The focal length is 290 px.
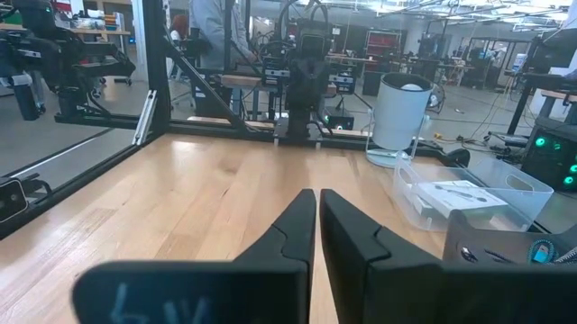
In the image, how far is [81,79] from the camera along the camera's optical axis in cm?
73.8

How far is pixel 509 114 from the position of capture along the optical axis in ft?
12.89

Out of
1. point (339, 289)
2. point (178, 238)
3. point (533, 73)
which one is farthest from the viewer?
point (533, 73)

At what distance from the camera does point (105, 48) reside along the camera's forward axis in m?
0.81

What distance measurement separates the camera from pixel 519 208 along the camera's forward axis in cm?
45.4

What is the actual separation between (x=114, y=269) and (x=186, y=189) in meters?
0.49

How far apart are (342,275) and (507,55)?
201.90 inches

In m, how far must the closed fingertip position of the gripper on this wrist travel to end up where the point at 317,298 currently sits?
0.23

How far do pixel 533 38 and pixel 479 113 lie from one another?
1.09 m

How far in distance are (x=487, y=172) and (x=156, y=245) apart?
0.58 meters

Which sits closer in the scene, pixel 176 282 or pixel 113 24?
pixel 176 282

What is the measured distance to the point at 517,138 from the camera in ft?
12.43

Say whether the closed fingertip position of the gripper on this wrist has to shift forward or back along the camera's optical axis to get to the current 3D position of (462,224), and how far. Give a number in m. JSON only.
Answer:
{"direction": "forward", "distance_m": 0.227}

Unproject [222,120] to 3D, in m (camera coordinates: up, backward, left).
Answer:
(0.126, -0.868, 0.195)

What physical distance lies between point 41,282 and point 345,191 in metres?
0.44

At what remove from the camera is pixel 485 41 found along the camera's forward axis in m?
4.00

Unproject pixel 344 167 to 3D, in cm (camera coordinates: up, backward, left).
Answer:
(-1.2, -65.9, -12.7)

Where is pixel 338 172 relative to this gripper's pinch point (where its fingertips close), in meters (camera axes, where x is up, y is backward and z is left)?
(-0.002, -0.519, -0.097)

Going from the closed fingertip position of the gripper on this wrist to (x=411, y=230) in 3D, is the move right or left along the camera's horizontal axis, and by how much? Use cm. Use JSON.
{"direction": "right", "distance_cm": 17.6}

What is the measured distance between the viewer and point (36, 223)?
373 mm

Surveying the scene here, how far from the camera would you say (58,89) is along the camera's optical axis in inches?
28.66

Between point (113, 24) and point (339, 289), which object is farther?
point (113, 24)

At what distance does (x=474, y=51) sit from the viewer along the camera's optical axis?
4.04 m

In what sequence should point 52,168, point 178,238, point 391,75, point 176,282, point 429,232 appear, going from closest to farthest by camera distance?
1. point 176,282
2. point 178,238
3. point 429,232
4. point 52,168
5. point 391,75

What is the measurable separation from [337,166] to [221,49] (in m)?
1.71

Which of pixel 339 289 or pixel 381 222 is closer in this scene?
pixel 339 289

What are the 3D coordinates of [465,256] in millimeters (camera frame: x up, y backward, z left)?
(-99, -305, -186)
